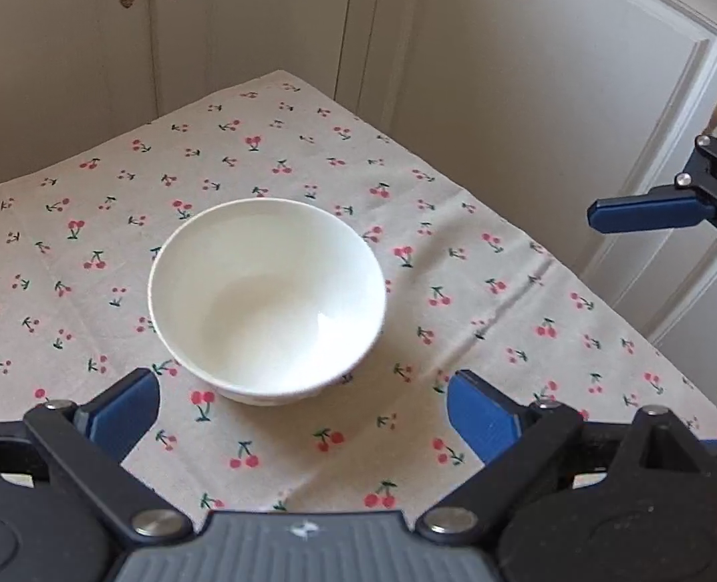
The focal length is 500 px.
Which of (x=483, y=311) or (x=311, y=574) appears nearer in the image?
(x=311, y=574)

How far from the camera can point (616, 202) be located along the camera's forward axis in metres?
0.20

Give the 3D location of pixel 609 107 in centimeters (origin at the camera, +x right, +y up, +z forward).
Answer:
(34.4, 23.8, 57.9)

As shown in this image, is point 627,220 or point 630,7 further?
point 630,7

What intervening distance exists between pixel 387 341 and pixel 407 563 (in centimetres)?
22.5

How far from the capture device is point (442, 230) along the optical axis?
335mm

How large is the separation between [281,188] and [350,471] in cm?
20.1

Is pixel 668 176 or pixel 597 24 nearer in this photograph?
pixel 597 24

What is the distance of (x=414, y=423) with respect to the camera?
251 millimetres

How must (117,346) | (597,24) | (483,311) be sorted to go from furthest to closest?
(597,24) → (483,311) → (117,346)

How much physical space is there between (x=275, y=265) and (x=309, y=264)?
0.02 metres

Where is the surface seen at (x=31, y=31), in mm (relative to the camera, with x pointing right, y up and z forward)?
(-357, 286, 407)

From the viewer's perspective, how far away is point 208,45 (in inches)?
24.32

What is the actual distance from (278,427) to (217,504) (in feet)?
0.16

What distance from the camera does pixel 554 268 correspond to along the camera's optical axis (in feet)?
1.10

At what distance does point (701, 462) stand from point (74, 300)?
0.964 feet

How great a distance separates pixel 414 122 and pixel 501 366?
650mm

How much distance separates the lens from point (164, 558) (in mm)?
48

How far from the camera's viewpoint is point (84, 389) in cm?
22.7

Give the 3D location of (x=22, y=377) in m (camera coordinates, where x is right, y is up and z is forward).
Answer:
(-0.179, -0.050, 0.222)

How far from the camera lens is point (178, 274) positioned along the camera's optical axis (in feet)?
0.76

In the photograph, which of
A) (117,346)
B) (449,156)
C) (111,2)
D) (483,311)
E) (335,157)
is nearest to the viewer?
(117,346)

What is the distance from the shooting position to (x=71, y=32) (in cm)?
44.9
